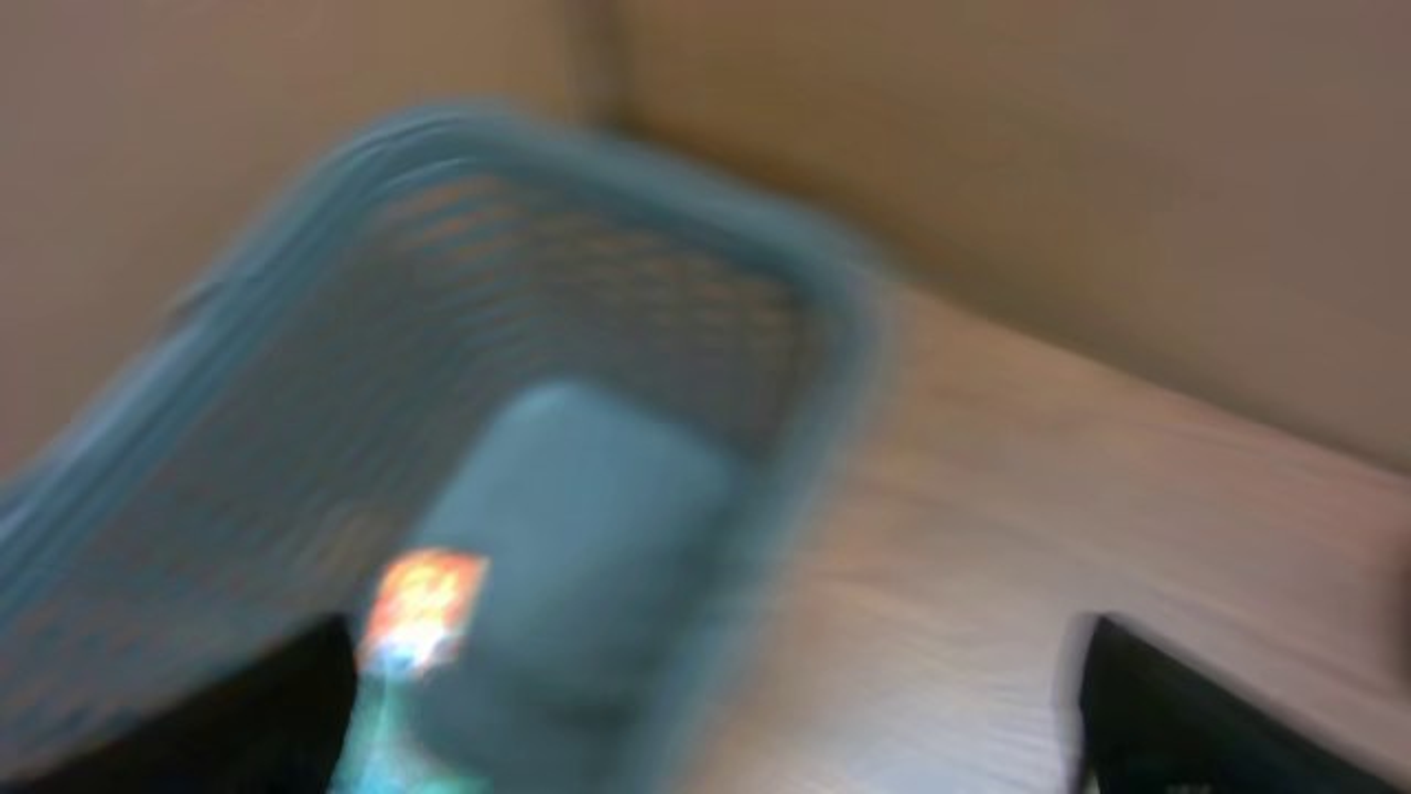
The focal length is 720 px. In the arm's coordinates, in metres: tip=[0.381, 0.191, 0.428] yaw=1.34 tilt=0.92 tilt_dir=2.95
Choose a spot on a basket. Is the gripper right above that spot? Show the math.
Basket: at (660, 243)
Spot straight below the gripper: (731, 735)
Offset right in the picture ≈ -0.033 m
Offset up in the picture ≈ 0.221 m
Picture right, in the arm's axes = (cos(yaw), sin(yaw)) = (cos(1.34), sin(1.34)) = (0.229, 0.973)
Picture up, in the arm's axes = (-sin(yaw), cos(yaw)) = (-0.973, 0.229)
Move = offset right × picture right + offset up × picture up = -0.033 × (0.229, 0.973) + 0.221 × (-0.973, 0.229) = (-0.223, 0.019) m
New position = tip + move = (0.381, 0.191) + (-0.223, 0.019) = (0.158, 0.210) m
Length of the move = √((-0.223)² + 0.019²) = 0.224 m
Lined up (within 0.02 m)? 0.224 ≥ 0.02, so no
